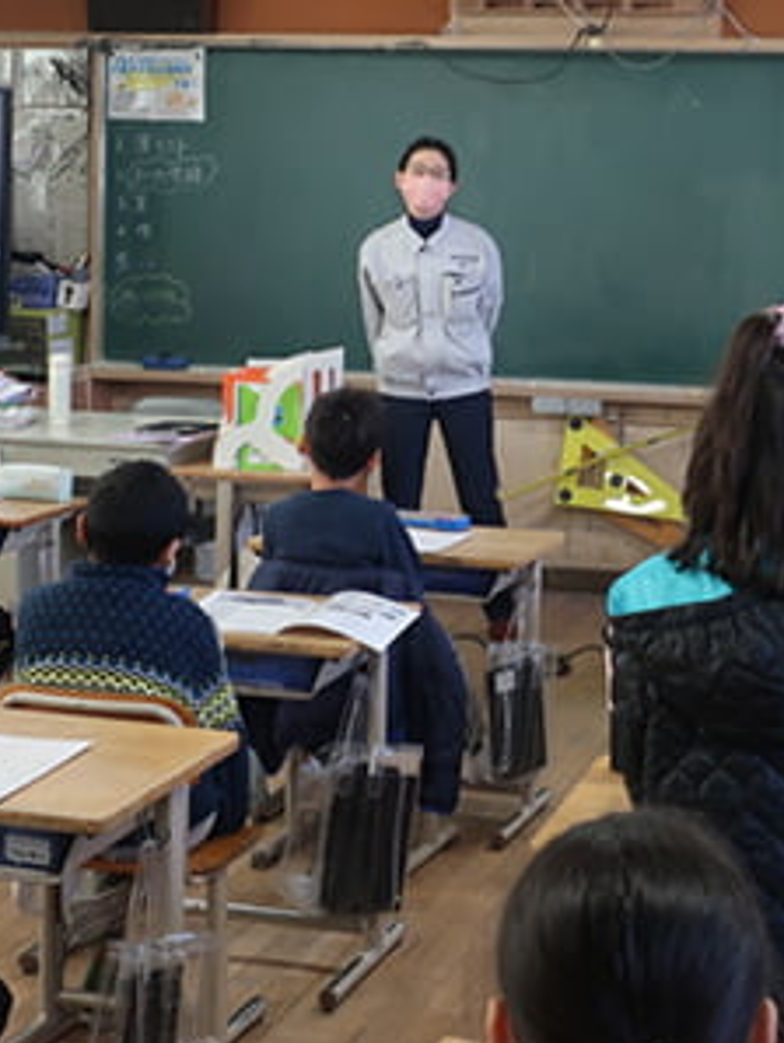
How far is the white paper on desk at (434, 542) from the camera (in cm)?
566.6
